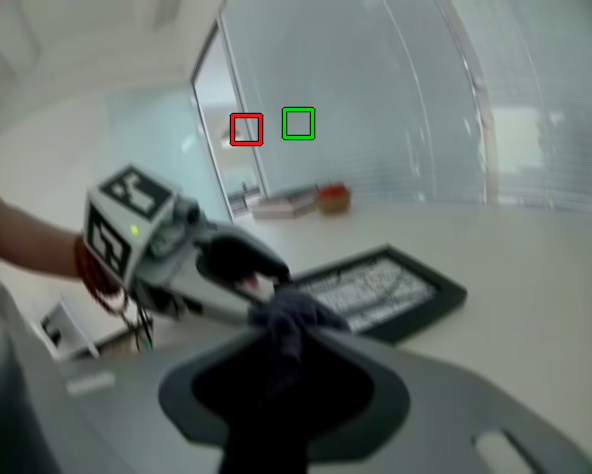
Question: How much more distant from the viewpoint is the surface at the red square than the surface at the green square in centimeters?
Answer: 28.3

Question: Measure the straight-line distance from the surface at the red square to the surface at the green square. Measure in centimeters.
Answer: 45.9

